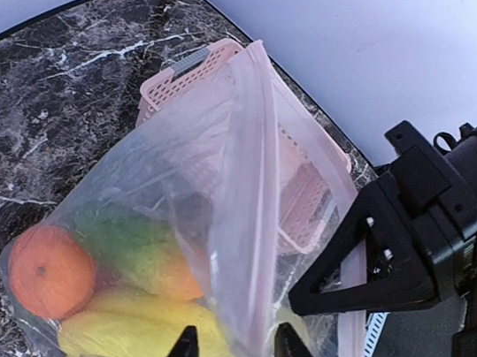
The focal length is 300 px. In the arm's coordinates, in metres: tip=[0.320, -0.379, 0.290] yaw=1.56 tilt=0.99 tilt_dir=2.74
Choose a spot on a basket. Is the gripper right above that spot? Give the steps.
Basket: pixel (304, 214)
Spot straight below the gripper: (119, 318)
Error right in the image: about 0.240 m
Error up in the image: about 0.152 m
Image right, in the arm's axes = (cos(yaw), sin(yaw)) = (cos(1.56), sin(1.56)) = (0.011, 1.000)
Image up, in the arm's axes = (-sin(yaw), cos(yaw)) = (-1.000, 0.011)
Move = error right * image right + error up * image up = 0.240 * (0.011, 1.000) + 0.152 * (-1.000, 0.011) = (-0.149, 0.242) m
New position = tip + move = (0.320, -0.379) + (-0.149, 0.242) = (0.171, -0.137) m
Distance to move = sqrt((-0.149)^2 + 0.242^2) = 0.284 m
Lined up (within 0.02 m)? 0.284 >= 0.02, so no
